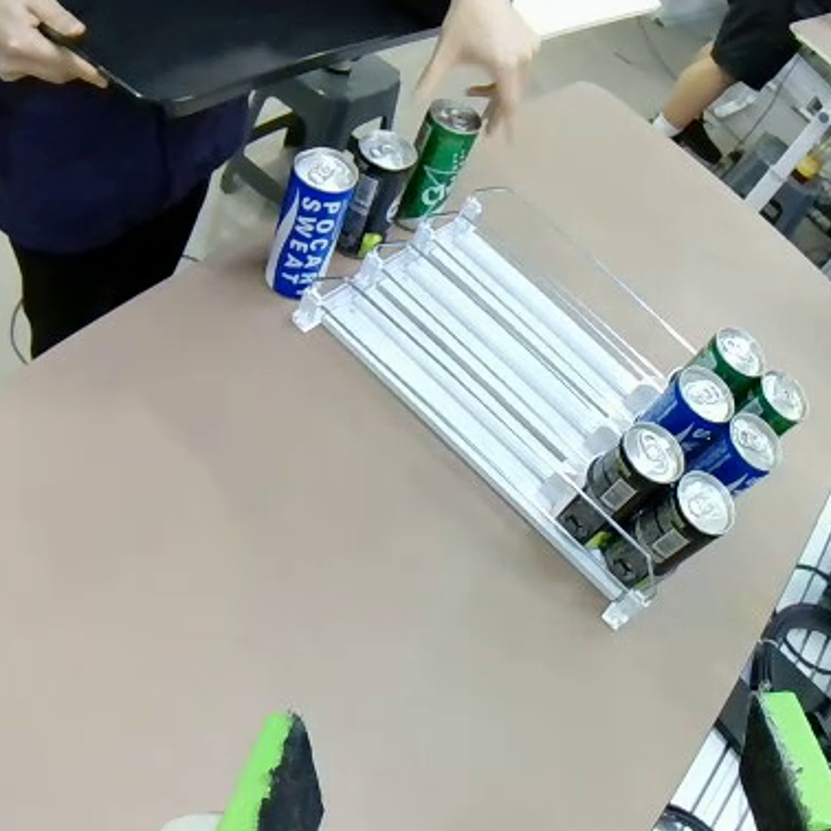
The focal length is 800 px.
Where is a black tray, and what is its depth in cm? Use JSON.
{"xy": [190, 34], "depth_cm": 53.4}
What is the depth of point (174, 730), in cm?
48.0
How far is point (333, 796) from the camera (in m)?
0.50
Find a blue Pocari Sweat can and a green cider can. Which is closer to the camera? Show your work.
Blue Pocari Sweat can: at (693, 407), depth ≈ 59.1 cm
Green cider can: at (453, 124), depth ≈ 66.0 cm
Depths: 59.1 < 66.0
Closer: blue Pocari Sweat can
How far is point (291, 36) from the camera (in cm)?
58.7
